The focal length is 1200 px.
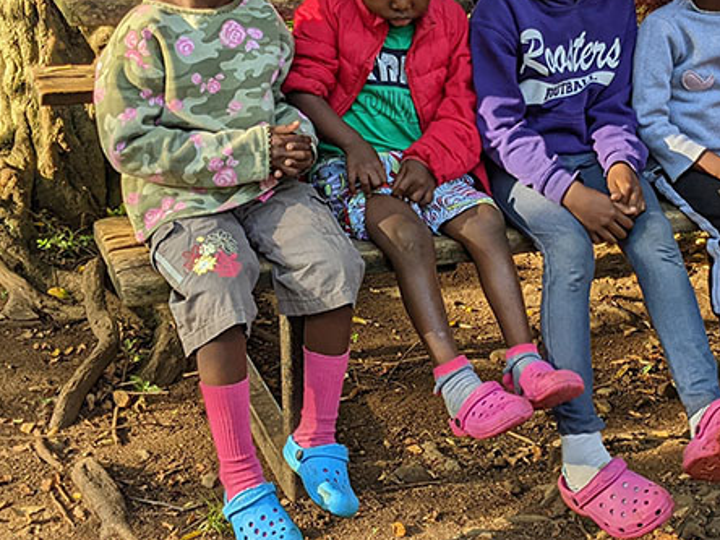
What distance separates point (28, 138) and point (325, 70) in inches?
84.2

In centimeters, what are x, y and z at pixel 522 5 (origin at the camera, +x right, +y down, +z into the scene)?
(46, -75, 332)

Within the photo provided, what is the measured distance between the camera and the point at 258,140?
304cm

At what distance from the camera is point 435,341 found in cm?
305

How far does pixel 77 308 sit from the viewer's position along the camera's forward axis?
16.0 feet

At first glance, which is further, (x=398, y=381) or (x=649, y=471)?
(x=398, y=381)

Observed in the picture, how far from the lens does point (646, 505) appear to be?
9.54ft

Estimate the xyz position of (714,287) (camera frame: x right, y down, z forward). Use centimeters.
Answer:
(98, 5, 325)

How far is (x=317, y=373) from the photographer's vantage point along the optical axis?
318 centimetres

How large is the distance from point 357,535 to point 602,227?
3.39ft

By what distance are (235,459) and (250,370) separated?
0.89 m

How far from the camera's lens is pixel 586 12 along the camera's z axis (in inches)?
133

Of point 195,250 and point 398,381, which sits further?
point 398,381

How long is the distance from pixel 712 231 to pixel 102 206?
112 inches

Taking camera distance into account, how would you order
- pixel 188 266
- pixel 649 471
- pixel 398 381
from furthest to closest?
pixel 398 381 > pixel 649 471 > pixel 188 266

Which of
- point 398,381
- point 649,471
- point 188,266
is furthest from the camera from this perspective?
point 398,381

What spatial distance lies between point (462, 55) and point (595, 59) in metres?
0.39

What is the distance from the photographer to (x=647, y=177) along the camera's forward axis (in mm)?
3352

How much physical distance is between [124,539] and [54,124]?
219 cm

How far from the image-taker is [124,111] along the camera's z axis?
307 cm

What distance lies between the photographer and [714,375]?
3003mm

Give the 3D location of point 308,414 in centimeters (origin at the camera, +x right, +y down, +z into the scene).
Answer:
(-13, 37, 323)

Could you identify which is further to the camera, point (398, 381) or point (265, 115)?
point (398, 381)
